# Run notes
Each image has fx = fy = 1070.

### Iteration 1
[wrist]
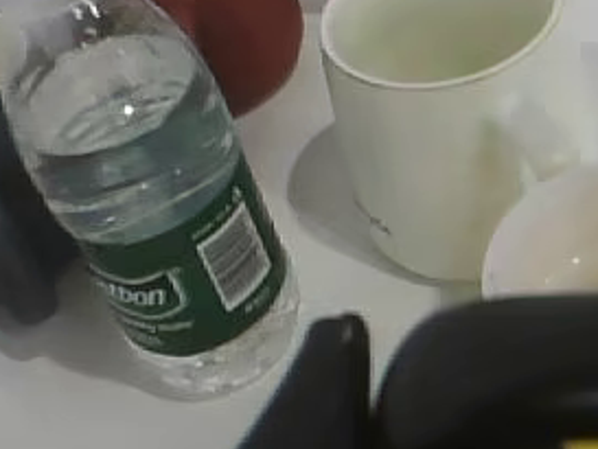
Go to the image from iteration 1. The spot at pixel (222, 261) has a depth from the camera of 33 cm.
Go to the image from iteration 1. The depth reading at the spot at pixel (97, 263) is 32 cm.

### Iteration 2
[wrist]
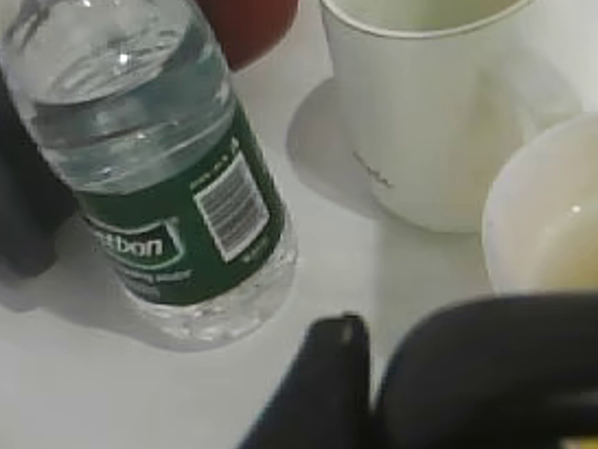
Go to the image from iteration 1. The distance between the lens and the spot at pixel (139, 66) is 29 cm.

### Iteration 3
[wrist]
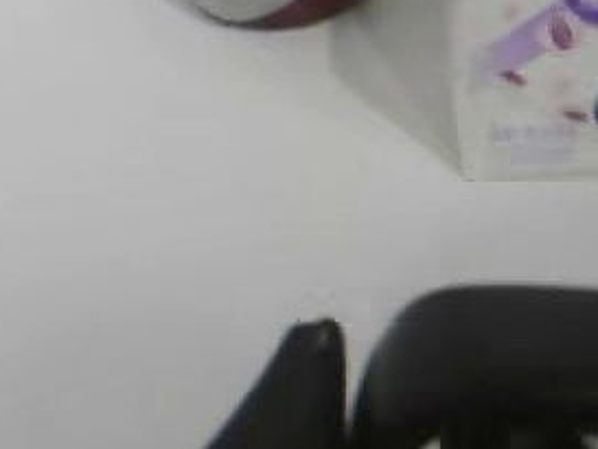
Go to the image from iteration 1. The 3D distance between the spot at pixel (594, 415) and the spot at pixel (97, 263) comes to 25 cm.
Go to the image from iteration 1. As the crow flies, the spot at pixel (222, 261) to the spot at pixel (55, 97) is 7 cm.
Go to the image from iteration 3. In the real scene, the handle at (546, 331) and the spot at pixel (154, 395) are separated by 11 cm, point to point.
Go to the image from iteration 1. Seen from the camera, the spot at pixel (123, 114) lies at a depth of 29 cm.
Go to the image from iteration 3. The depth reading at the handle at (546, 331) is 9 cm.
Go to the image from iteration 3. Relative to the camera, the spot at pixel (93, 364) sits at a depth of 19 cm.
